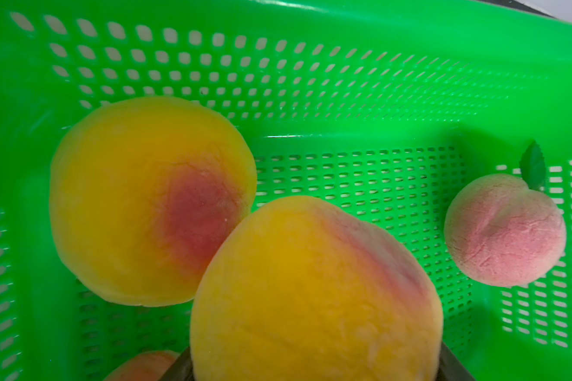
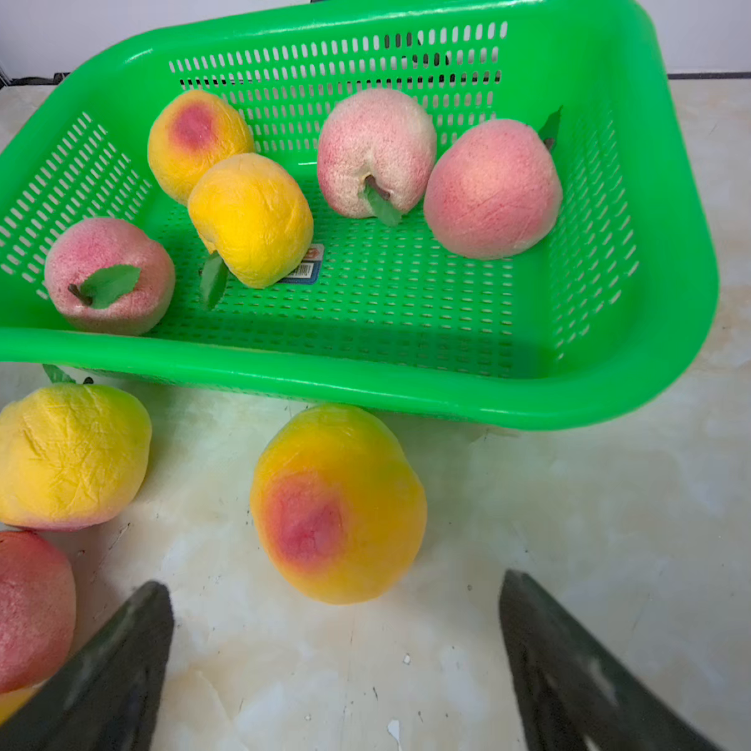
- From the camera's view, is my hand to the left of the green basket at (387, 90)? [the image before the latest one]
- Yes.
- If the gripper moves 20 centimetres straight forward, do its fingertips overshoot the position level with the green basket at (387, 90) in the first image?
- Yes.
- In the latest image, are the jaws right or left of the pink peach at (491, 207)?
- Left.
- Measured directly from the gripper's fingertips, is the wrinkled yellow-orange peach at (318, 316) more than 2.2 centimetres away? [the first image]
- Yes.
